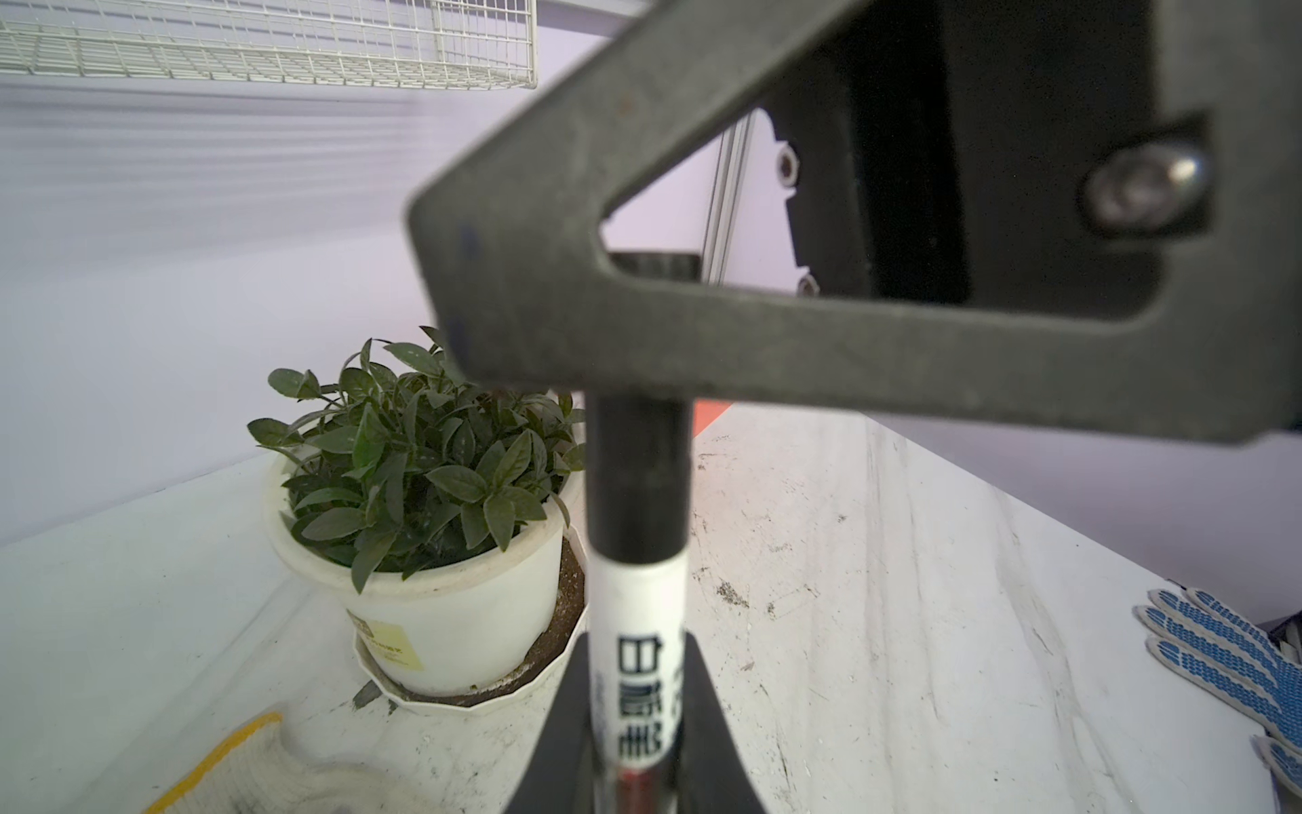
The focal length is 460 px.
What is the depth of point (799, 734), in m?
0.301
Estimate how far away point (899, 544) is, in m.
0.436
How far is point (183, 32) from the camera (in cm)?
28.8
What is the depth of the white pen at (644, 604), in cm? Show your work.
Real span ≈ 1.2 cm
Opposite edges: (588, 604), (684, 604)
Span in pixels = 684 - 588 = 96 px
Depth = focal length × real span / span in pixels = 460 × 1.2 / 96 = 5.8 cm
